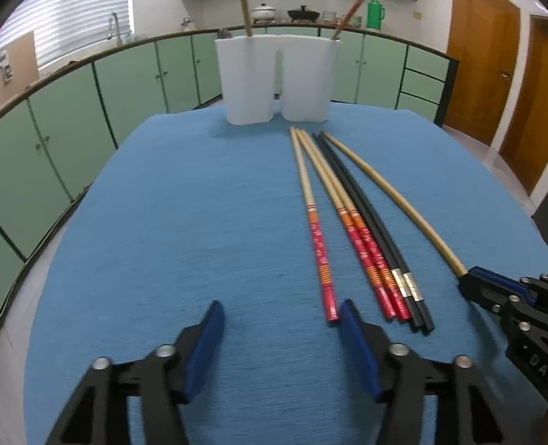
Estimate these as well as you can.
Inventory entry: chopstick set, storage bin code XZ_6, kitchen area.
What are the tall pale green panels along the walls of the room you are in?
cabinet doors
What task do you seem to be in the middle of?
sorting chopsticks
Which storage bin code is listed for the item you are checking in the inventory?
XZ_6
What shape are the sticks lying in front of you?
They are long, thin and straight.
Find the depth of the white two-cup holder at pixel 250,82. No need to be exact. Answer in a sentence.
I'd estimate 246 millimeters.
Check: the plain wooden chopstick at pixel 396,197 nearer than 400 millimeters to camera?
Yes.
